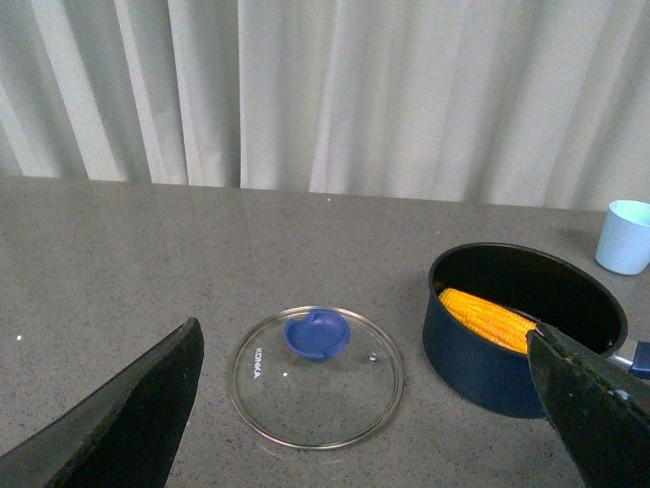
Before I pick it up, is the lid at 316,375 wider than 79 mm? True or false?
True.
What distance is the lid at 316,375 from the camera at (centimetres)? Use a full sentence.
The depth of the lid at 316,375 is 38.8 cm.
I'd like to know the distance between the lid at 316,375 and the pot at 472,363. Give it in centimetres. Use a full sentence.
Between the lid at 316,375 and the pot at 472,363, the distance is 14.3 cm.
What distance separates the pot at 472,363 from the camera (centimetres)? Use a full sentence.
The distance from the camera to the pot at 472,363 is 34.3 cm.
